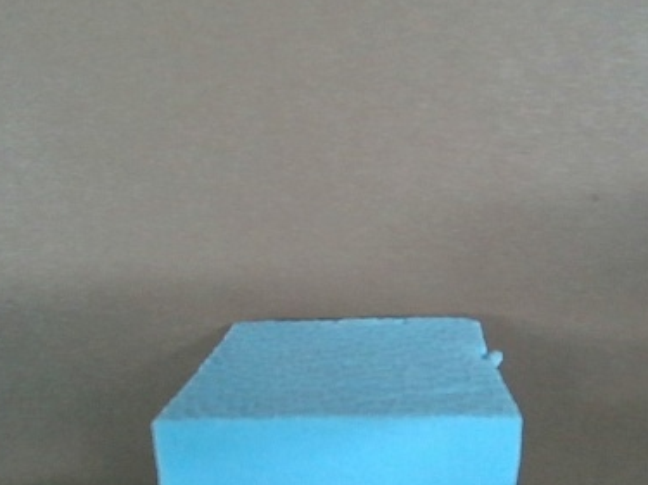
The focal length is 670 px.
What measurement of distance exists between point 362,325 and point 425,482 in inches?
2.15

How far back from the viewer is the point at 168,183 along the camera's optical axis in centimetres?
16.5

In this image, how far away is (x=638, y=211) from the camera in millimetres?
162

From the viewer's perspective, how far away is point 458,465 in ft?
0.346

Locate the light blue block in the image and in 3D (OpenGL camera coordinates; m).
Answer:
(337, 446), at (0.002, -0.032, -0.106)

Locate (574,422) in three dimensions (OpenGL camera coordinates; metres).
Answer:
(0.064, -0.046, -0.165)

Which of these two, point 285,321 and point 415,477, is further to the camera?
point 285,321

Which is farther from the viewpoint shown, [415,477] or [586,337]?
[586,337]

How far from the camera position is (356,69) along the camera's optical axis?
16.2cm

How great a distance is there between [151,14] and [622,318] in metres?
0.137

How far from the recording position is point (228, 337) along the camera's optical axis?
15.0 cm

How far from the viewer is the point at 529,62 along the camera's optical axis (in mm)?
161

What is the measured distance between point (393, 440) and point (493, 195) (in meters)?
0.078

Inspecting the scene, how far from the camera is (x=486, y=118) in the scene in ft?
0.531

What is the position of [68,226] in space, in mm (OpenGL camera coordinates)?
(-60, 4, -166)

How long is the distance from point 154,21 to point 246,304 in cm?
7.0

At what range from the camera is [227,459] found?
0.352ft

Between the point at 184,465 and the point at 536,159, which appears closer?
the point at 184,465
